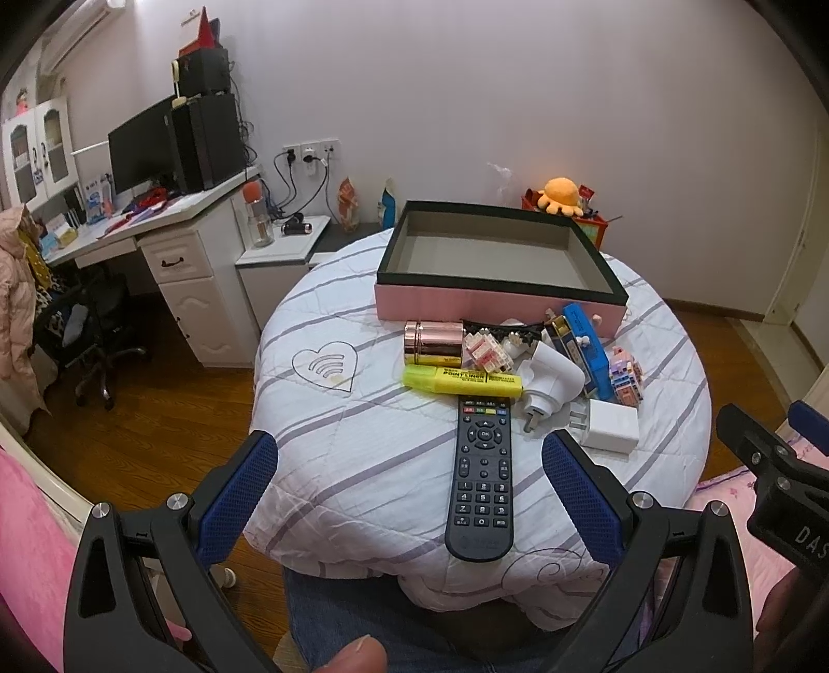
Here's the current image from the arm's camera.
Input: If this photo were flipped upside down, would the rose-gold cylinder at (436, 344) appear above the black remote control?
[A] no
[B] yes
Output: [A]
Input: If detections are sorted by top-left-origin y in ascending order, which comes first, the rose-gold cylinder at (436, 344) or the black remote control?
[A] the rose-gold cylinder
[B] the black remote control
Output: [A]
Input: In standard image pixel coordinates, would the check x(the rose-gold cylinder at (436, 344)) > x(the white charger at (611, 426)) pass?
[A] no
[B] yes
Output: [A]
Input: Between the rose-gold cylinder at (436, 344) and the white charger, which has the smaller pixel column number, counting from the image's left edge: the white charger or the rose-gold cylinder at (436, 344)?
[A] the rose-gold cylinder
[B] the white charger
Output: [A]
